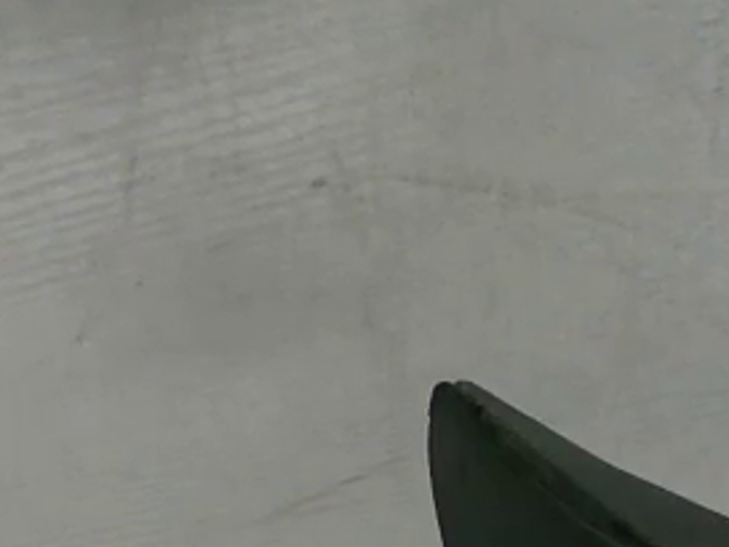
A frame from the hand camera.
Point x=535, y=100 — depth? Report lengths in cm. Depth: 27.1 centimetres.
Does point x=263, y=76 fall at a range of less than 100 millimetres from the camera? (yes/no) no
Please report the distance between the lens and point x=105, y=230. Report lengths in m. Its depth is about 0.259 metres.
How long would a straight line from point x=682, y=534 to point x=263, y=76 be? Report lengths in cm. Estimated: 17.8 centimetres.
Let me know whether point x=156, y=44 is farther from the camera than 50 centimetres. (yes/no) no
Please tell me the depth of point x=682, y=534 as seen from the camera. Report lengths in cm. Around 9.5 centimetres.
